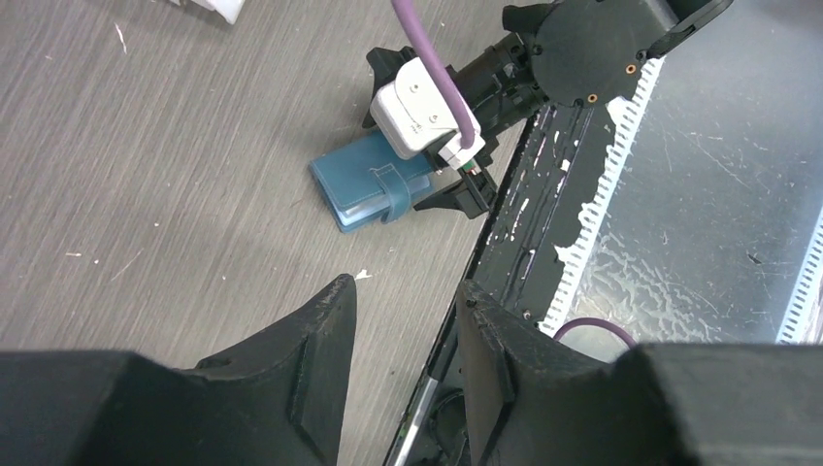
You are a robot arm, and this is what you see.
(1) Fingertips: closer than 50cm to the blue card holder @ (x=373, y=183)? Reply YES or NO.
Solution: YES
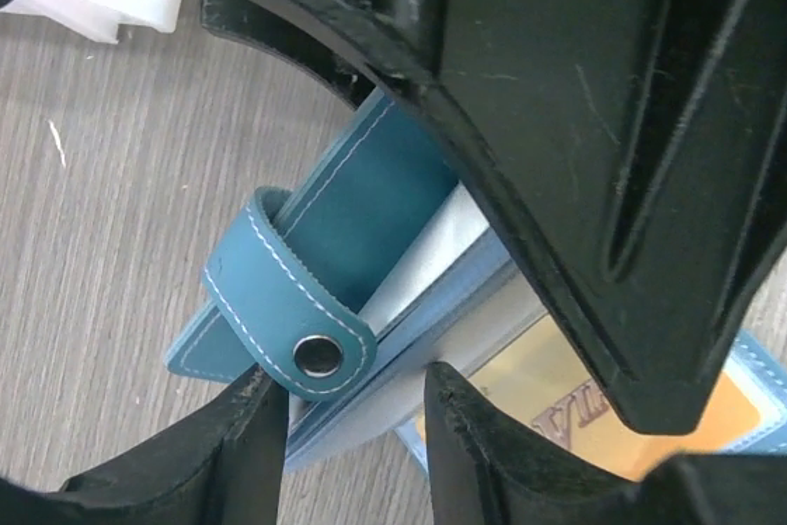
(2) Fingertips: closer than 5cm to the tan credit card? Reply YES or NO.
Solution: NO
